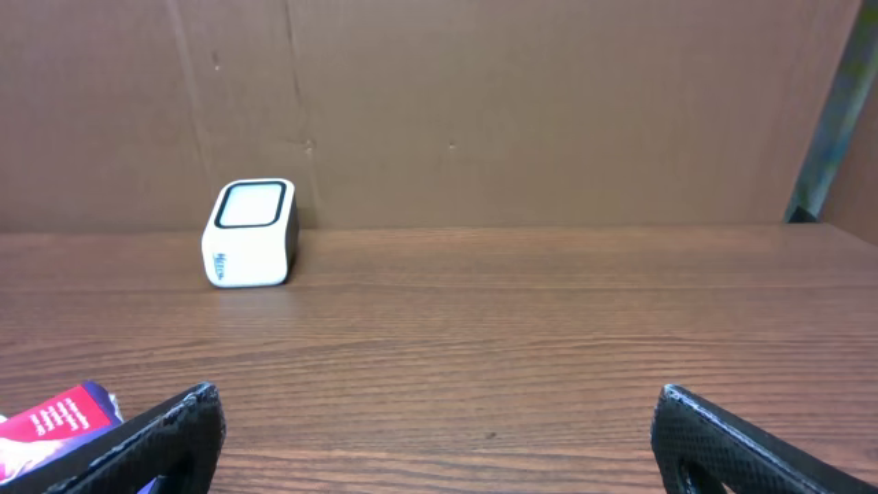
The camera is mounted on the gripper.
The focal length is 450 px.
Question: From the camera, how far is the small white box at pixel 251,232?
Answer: 48 centimetres.

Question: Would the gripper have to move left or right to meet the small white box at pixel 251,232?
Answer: Left.

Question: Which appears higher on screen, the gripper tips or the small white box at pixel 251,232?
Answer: The small white box at pixel 251,232.

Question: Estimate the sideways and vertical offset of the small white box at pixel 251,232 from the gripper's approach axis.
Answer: 20 centimetres to the left / 12 centimetres down.

